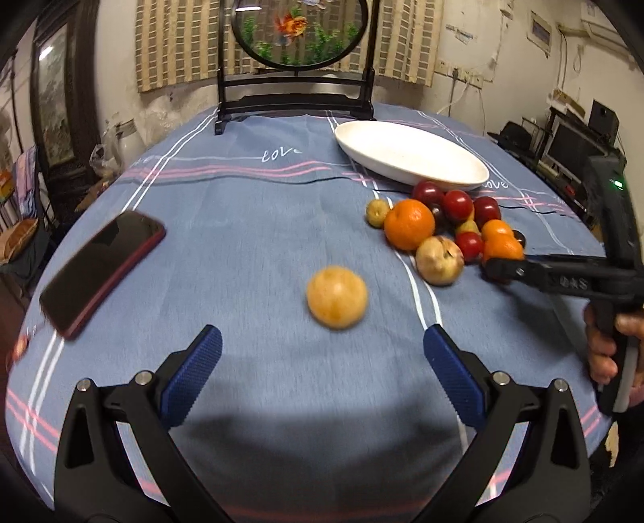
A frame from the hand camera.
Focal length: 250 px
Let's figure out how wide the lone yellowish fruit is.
4.1 centimeters

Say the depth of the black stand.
49.0 centimeters

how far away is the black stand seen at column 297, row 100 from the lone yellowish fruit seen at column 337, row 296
51.9 centimeters

